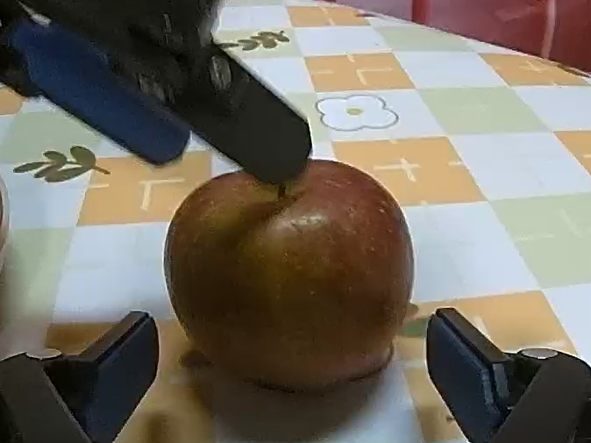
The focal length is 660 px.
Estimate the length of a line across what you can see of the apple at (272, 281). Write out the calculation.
Actual size ≈ 6.3 cm
Opposite edges: (169, 296), (412, 261)
Size in the image = √((412 - 169)² + (296 - 261)²) = 246 px
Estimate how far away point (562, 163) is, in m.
0.280
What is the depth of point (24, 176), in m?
0.287
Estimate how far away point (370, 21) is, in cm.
45.6
